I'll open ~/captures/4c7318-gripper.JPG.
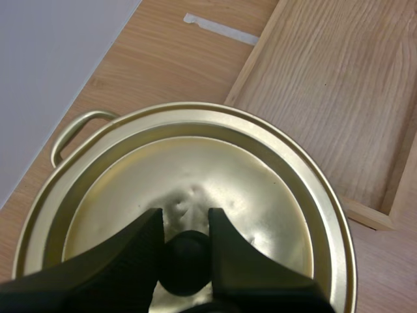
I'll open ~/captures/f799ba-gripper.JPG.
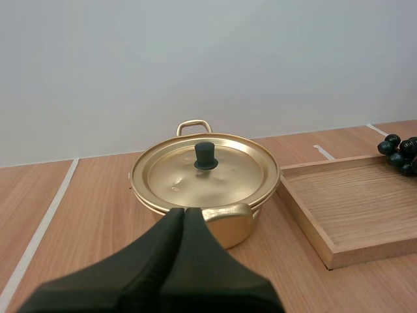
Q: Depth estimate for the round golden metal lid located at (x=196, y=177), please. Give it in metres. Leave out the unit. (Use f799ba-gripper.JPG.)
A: 0.279
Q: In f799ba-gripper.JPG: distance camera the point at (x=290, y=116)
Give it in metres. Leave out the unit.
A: 0.514
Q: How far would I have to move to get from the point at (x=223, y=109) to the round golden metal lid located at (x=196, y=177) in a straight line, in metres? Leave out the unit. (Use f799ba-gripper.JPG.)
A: 0.231
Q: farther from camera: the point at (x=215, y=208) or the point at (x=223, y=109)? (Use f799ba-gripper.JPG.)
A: point at (x=223, y=109)
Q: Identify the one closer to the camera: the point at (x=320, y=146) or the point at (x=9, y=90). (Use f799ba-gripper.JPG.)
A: point at (x=9, y=90)
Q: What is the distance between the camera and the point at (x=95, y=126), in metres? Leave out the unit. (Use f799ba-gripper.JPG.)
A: 0.446
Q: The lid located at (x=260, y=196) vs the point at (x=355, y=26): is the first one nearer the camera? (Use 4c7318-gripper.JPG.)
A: yep
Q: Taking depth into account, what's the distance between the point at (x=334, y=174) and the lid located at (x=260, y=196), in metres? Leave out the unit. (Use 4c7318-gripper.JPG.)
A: 0.103
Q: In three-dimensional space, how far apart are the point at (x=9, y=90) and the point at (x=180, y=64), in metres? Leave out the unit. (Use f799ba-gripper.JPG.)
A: 0.268
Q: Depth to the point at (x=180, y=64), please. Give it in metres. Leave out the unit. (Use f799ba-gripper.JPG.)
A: 0.421
